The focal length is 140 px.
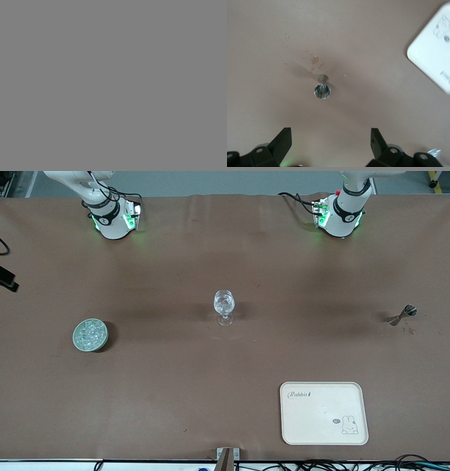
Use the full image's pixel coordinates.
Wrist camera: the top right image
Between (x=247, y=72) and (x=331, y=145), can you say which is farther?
(x=331, y=145)

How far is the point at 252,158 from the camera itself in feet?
0.32

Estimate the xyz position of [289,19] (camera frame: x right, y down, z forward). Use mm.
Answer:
(-160, -208, 426)

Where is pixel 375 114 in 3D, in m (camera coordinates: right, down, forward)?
(0.153, 0.127, 0.579)

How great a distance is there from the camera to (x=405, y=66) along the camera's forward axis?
518mm

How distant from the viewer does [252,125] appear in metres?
0.54

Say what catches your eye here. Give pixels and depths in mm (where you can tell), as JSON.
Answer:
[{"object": "rabbit drawing", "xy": [442, 28], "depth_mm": 481}, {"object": "tiny shiny stemmed cup", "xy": [322, 88]}]

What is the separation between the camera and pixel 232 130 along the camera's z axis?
1.759 ft

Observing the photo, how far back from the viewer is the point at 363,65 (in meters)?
0.50

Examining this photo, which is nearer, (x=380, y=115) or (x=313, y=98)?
(x=313, y=98)

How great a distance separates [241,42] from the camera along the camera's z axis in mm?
434

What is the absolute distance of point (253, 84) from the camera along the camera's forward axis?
0.48 meters

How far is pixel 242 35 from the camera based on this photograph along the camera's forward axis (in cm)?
42.8

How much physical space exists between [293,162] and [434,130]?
26.96 inches

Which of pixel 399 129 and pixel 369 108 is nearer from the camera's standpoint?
pixel 369 108

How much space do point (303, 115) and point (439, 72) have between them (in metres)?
0.58

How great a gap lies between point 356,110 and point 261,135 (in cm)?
41.0

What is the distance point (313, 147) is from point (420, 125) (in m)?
0.51
